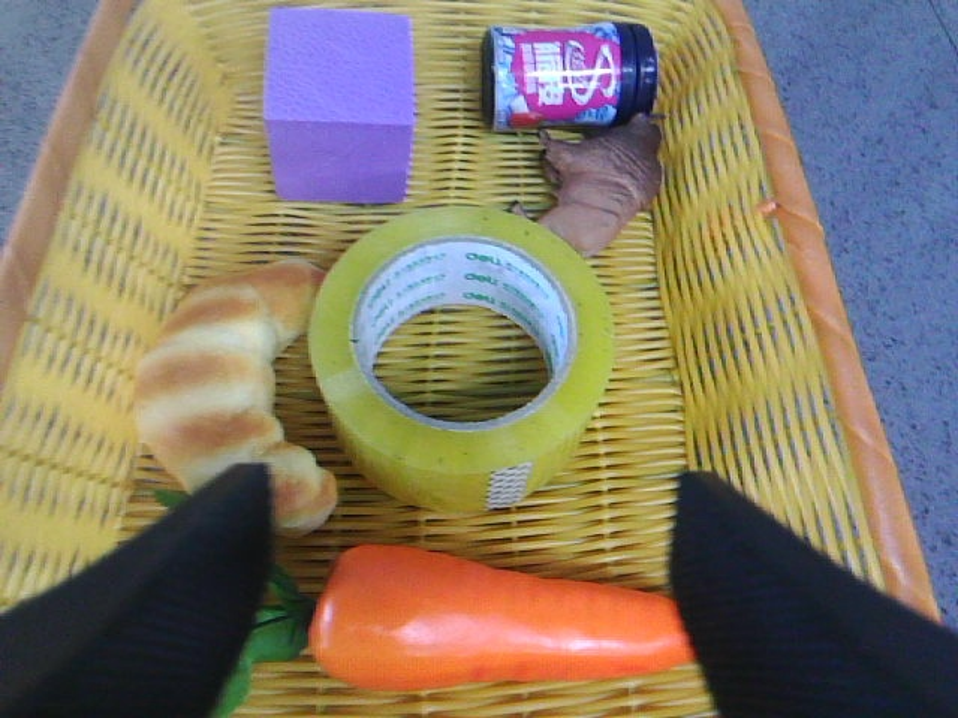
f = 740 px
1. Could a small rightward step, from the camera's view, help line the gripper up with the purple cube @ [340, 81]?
no
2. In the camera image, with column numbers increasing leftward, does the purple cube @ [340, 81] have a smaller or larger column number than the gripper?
larger
